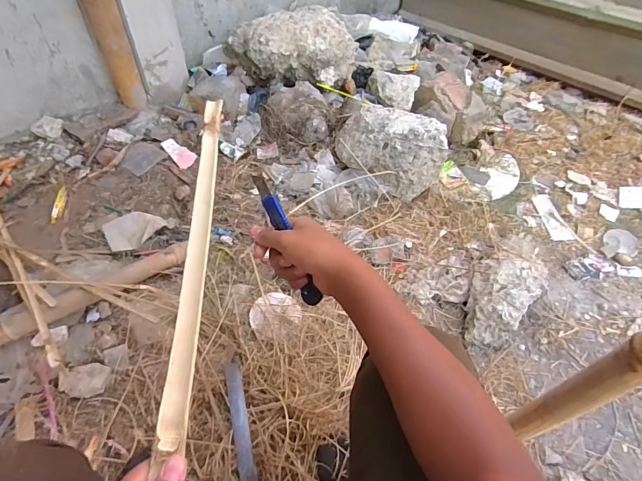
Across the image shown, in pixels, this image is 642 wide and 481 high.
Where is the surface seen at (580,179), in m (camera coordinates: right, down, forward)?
(0.900, -0.213, 1.267)

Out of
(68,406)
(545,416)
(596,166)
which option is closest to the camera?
(545,416)

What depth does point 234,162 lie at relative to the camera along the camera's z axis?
122.1 centimetres

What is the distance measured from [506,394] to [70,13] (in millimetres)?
1562

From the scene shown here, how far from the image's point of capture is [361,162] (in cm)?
112.8

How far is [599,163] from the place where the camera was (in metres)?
1.300

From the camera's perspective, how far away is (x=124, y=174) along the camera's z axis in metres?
1.162

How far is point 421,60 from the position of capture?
1.511 metres

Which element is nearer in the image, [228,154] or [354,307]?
[354,307]

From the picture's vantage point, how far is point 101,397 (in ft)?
2.487

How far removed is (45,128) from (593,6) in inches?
77.19

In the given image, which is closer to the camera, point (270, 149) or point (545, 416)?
point (545, 416)

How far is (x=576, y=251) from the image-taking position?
1.091 meters

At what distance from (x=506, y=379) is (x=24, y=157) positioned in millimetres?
1510

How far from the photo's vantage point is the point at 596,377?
0.456 metres

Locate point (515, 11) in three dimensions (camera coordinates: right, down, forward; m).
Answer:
(0.838, -0.987, 1.567)

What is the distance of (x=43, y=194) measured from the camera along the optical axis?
3.590 feet

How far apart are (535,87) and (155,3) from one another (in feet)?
4.957

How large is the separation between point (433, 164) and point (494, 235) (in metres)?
0.286

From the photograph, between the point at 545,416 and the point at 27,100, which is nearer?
the point at 545,416

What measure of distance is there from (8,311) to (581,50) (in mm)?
2062

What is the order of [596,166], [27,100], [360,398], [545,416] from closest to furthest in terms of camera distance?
[360,398] → [545,416] → [27,100] → [596,166]

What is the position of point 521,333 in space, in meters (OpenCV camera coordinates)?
(0.507, 0.235, 0.930)
